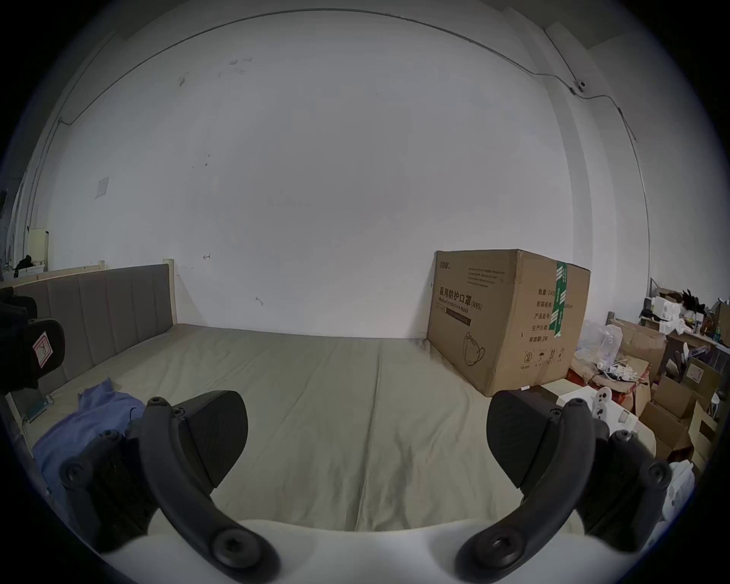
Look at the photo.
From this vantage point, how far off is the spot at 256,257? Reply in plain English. In this image, the depth of the spot at 256,257 is roughly 1010 mm.
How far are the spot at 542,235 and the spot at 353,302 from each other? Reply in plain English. Between the spot at 542,235 and the spot at 353,302, the distance is 1428 mm.
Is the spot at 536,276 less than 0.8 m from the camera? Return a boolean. True
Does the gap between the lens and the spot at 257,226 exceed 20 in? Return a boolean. True
